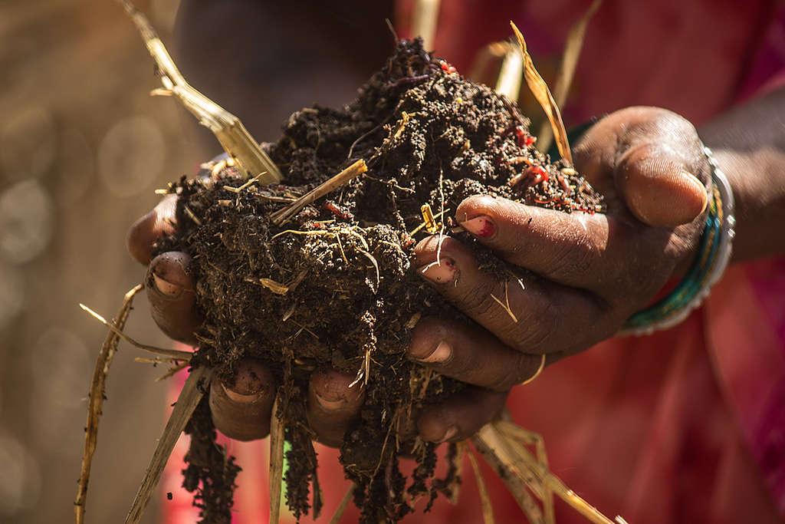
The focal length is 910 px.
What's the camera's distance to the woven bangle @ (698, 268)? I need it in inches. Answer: About 12.4 in
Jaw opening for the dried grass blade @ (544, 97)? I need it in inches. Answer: About 0.2 in
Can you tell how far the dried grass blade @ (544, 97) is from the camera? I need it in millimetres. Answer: About 314 mm
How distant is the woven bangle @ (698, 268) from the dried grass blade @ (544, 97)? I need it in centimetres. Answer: About 8.0 cm
